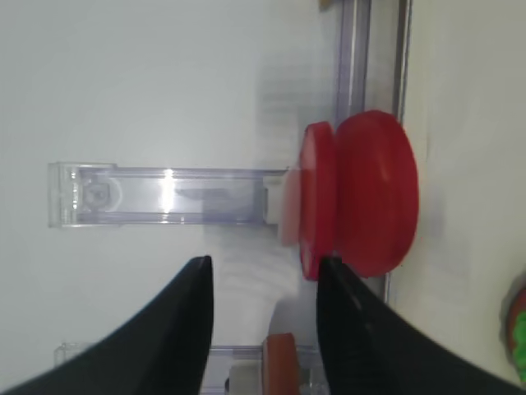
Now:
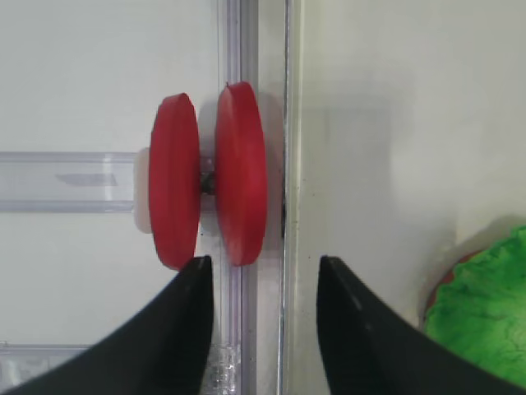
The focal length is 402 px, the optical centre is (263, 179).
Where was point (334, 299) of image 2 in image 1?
on the gripper
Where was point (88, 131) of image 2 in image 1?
[206, 147]
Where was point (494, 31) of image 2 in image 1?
out of view
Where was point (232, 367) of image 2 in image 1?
hidden
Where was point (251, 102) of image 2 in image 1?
[397, 131]
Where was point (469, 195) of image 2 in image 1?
out of view
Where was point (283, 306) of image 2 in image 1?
hidden
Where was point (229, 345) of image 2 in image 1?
hidden
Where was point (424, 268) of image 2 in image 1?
[509, 278]
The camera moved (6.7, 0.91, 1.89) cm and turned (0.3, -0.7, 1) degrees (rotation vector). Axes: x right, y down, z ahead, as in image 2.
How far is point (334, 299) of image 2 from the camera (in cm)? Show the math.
Match in image 1: it moves with the camera, so can't triangulate
Depth by eye ≈ 9.7 cm
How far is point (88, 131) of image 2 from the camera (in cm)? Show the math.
Match in image 1: (206, 147)
Lens distortion: small
With the camera's turn undone = (206, 147) rotated by (-0.3, 0.7, -1) degrees = (210, 150)
Disparity in x = 210 - 88 = 122 px
Pixels from centre = 210 - 263 = -53 px
Depth = (focal length · move right - pixels from centre · move ahead) / disparity = (402 · 6.7 - (-53) · 1.89) / 122 = (2693.4 - (-100.17)) / 122 = 2793.57 / 122 = 22.9 cm
